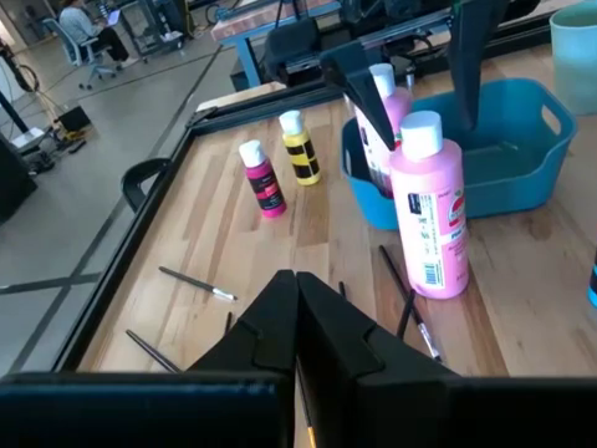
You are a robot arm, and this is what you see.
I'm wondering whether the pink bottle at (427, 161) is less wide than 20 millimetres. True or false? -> false
